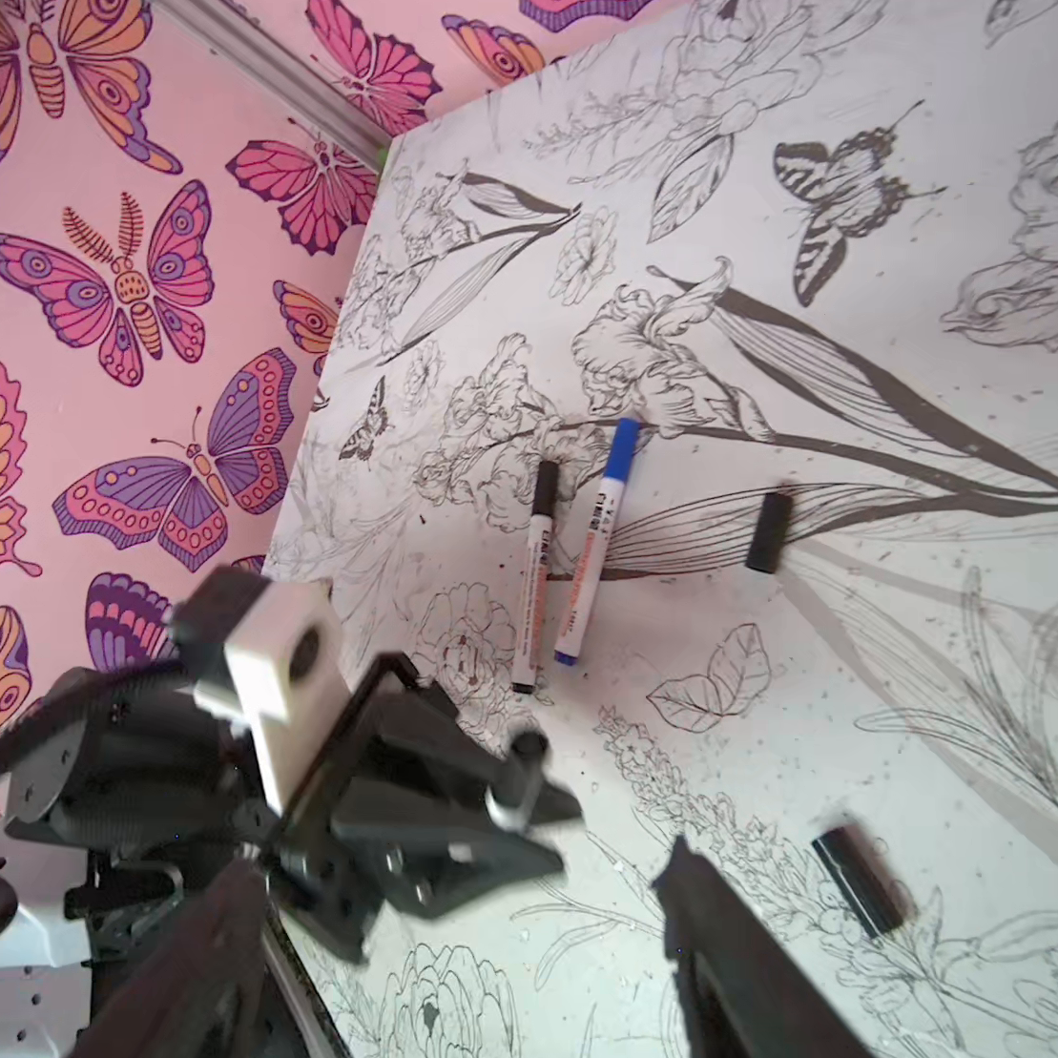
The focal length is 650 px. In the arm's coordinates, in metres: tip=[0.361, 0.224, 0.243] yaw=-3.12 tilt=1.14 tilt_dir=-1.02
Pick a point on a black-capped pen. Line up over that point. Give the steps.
Black-capped pen: at (533, 575)
Going straight down, the gripper lands at: (919, 865)
Offset right in the picture ≈ -0.163 m
Offset up in the picture ≈ 0.150 m
Picture right, in the arm's axes = (cos(yaw), sin(yaw)) = (cos(-3.12), sin(-3.12)) = (-1.000, -0.022)
Picture up, in the arm's axes = (-sin(yaw), cos(yaw)) = (0.022, -1.000)
Move = offset right * picture right + offset up * picture up = -0.163 * (-1.000, -0.022) + 0.150 * (0.022, -1.000) = (0.166, -0.146) m
New position = tip + move = (0.361, 0.224) + (0.166, -0.146) = (0.527, 0.078) m
Length of the move = sqrt(0.166^2 + (-0.146)^2) = 0.221 m
Lined up to begin with (within 0.02 m)? 0.221 >= 0.02, so no
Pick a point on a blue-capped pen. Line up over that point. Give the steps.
Blue-capped pen: at (593, 547)
Going straight down, the gripper lands at: (919, 865)
Offset right in the picture ≈ -0.115 m
Offset up in the picture ≈ 0.152 m
Picture right, in the arm's axes = (cos(yaw), sin(yaw)) = (cos(-3.12), sin(-3.12)) = (-1.000, -0.022)
Picture up, in the arm's axes = (-sin(yaw), cos(yaw)) = (0.022, -1.000)
Move = offset right * picture right + offset up * picture up = -0.115 * (-1.000, -0.022) + 0.152 * (0.022, -1.000) = (0.118, -0.149) m
New position = tip + move = (0.361, 0.224) + (0.118, -0.149) = (0.479, 0.075) m
Length of the move = sqrt(0.118^2 + (-0.149)^2) = 0.190 m
Lined up to begin with (within 0.02 m)? 0.190 >= 0.02, so no
